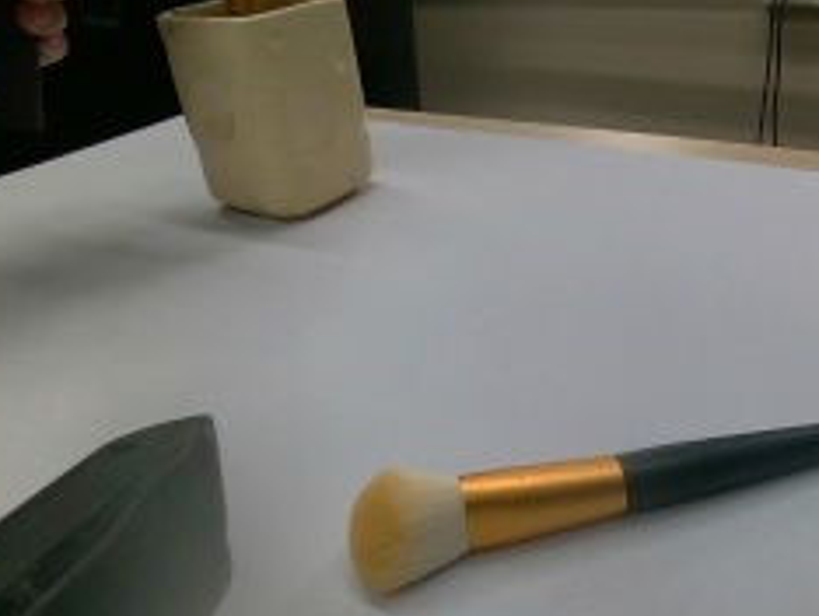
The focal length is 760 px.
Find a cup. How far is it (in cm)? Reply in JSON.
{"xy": [274, 103], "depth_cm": 39.6}
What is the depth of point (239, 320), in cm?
34.2
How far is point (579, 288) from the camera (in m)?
0.342
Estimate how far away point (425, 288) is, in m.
0.354
